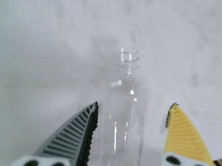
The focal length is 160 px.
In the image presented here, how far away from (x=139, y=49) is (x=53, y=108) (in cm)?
10.1

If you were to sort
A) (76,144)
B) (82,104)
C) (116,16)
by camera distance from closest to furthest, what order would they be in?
(76,144)
(116,16)
(82,104)

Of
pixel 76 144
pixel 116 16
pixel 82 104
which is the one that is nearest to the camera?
pixel 76 144

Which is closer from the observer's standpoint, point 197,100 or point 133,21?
point 133,21

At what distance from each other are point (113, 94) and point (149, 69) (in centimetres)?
4.2

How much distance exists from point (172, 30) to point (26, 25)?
0.12 metres

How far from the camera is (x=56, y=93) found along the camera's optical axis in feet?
0.50

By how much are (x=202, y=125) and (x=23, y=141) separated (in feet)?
0.64

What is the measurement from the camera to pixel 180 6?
0.13 meters

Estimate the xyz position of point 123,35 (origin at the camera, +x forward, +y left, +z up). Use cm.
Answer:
(13.5, -1.1, 4.2)

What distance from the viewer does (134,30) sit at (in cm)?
13.4

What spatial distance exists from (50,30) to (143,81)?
0.09 meters

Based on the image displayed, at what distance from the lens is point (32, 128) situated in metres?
0.16

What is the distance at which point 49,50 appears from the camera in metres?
0.14

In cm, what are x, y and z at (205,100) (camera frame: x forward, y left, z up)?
(16.1, -9.7, -1.7)

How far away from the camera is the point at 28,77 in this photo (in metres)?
0.14

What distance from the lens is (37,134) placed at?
16.7 centimetres

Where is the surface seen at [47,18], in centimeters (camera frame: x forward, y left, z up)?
(12.8, 5.2, 5.3)

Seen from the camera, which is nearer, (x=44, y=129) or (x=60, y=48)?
(x=60, y=48)

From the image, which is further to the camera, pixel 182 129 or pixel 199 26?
pixel 199 26

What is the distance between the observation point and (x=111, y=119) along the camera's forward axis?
0.16m

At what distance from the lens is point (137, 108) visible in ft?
0.53

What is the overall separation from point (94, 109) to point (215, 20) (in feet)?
0.41
